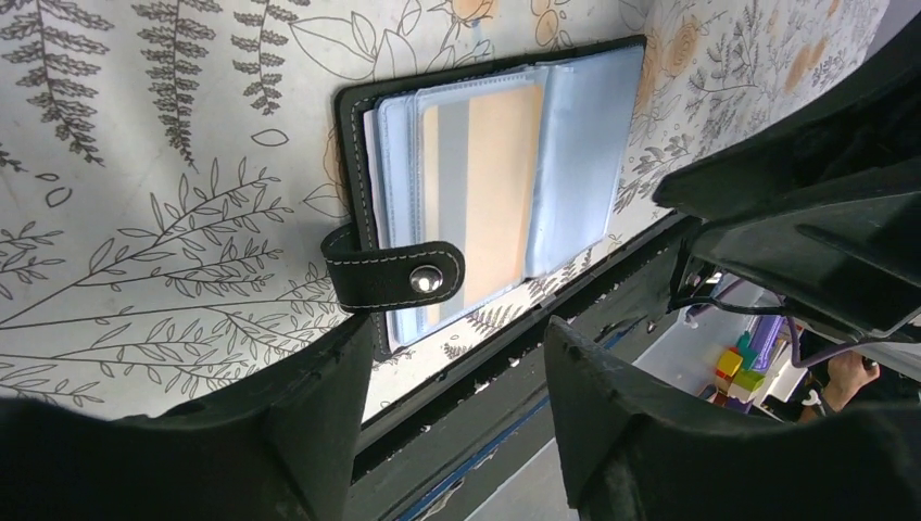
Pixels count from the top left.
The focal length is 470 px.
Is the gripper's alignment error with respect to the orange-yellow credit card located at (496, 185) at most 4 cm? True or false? True
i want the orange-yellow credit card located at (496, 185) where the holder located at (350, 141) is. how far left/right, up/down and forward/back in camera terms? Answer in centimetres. 4.5 cm to the left; 0.5 cm up; 4.2 cm back
